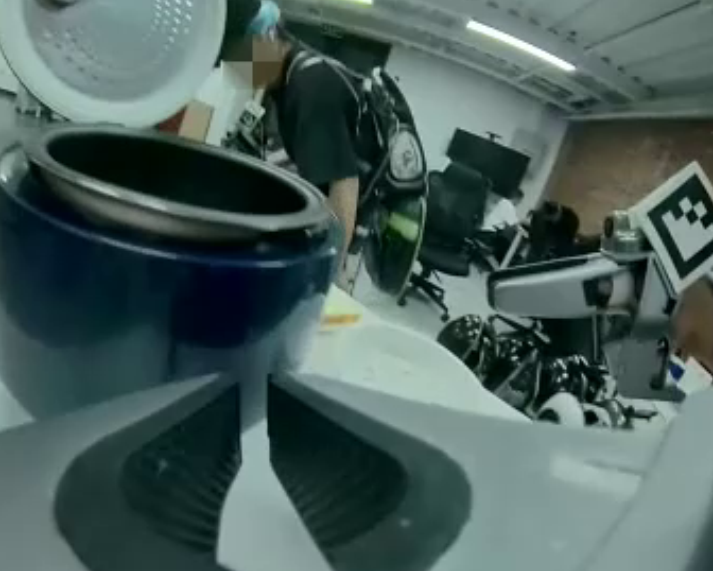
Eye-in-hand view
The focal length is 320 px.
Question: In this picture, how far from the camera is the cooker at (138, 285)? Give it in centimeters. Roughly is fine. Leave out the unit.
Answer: 12

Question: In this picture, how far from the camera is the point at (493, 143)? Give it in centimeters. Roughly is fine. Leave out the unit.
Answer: 438

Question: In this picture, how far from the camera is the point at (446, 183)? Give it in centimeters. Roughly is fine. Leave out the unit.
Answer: 259

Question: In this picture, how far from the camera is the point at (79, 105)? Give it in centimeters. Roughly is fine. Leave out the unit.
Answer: 19

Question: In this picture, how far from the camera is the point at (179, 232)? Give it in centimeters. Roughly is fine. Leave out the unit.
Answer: 13

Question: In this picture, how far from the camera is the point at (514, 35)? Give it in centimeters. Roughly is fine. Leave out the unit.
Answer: 275

